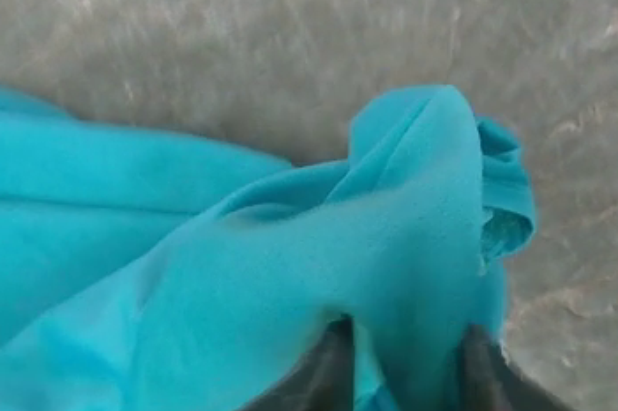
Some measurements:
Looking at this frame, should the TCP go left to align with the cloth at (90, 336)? Yes
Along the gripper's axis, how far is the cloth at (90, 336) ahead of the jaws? Approximately 4.9 centimetres
